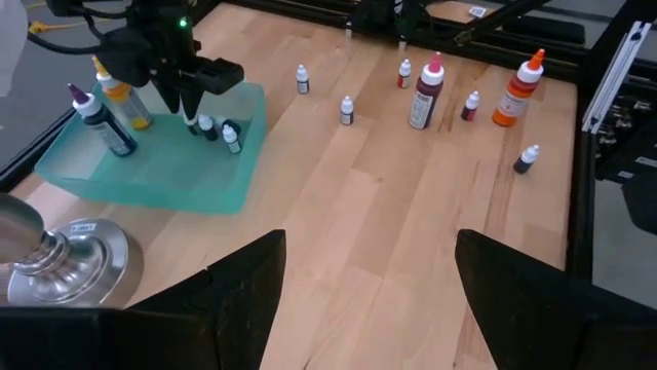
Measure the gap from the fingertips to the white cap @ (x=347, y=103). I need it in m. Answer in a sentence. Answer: The white cap @ (x=347, y=103) lies roughly 0.407m from the fingertips.
